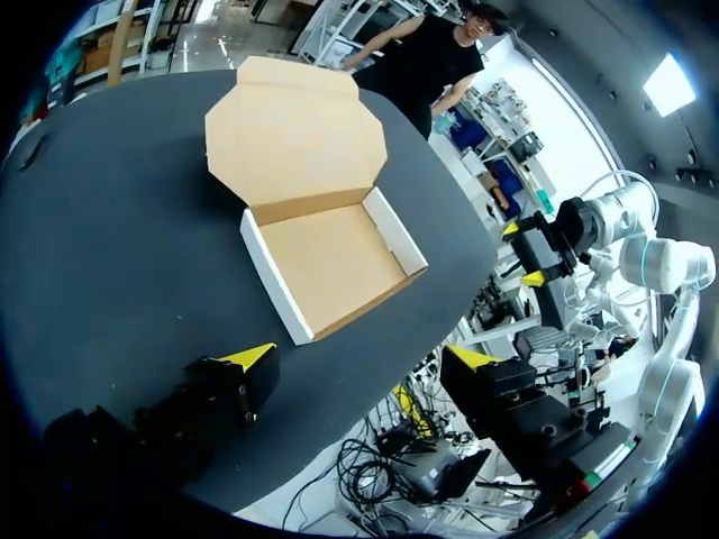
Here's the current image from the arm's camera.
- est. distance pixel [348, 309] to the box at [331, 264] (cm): 6
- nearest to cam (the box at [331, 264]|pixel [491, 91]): box at [331, 264]
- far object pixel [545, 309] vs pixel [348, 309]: pixel [545, 309]
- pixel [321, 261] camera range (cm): 28
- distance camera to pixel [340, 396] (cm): 22
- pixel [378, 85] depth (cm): 94
